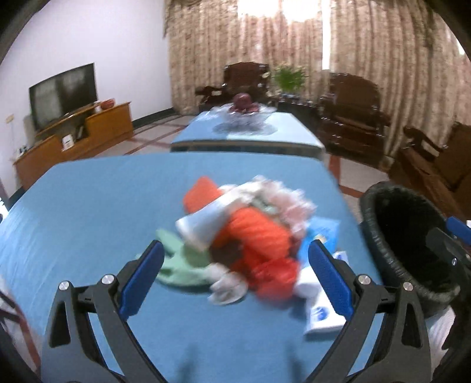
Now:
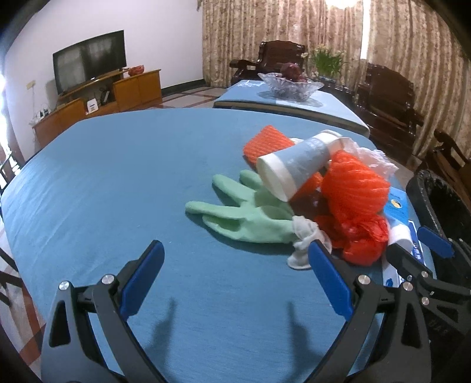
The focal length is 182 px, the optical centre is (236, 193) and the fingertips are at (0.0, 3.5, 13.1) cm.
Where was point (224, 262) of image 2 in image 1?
[157, 302]
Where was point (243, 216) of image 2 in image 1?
[173, 265]
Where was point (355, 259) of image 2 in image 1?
[266, 297]
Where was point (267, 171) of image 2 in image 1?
[182, 232]
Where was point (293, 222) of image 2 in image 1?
[205, 270]
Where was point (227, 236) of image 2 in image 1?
[163, 281]
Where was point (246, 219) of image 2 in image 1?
[174, 268]
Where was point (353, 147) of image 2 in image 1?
[266, 195]
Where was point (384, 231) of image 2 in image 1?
[292, 273]
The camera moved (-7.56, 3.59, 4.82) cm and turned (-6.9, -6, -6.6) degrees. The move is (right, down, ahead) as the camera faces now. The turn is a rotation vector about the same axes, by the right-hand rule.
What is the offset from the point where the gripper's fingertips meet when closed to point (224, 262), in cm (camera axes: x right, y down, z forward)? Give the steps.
Same point in image 1: (157, 302)
Lens distortion: too large to triangulate
Depth ≈ 16.4 cm
Right of the camera ≈ -1.2 cm
Down from the camera ≈ 6.7 cm
Offset = (right, down, depth) - fingertips = (-1.2, 6.7, 16.4) - (0.0, 3.5, 13.1) = (-1.2, 3.2, 3.3) cm
Would closing now pinch that exact spot? no
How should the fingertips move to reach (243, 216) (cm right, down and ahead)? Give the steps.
Same point in image 1: (173, 265)
Lens distortion: too large to triangulate
Depth ≈ 17.8 cm
Right of the camera = (x - centre x) * depth / focal length = (243 - 236) * 17.8 / 182 = 0.7 cm
Down from the camera = (y - centre y) * depth / focal length = (216 - 193) * 17.8 / 182 = 2.2 cm
Offset = (right, down, depth) - fingertips = (0.7, 2.2, 17.8) - (0.0, 3.5, 13.1) = (0.7, -1.3, 4.7) cm
Would closing now pinch that exact spot? no
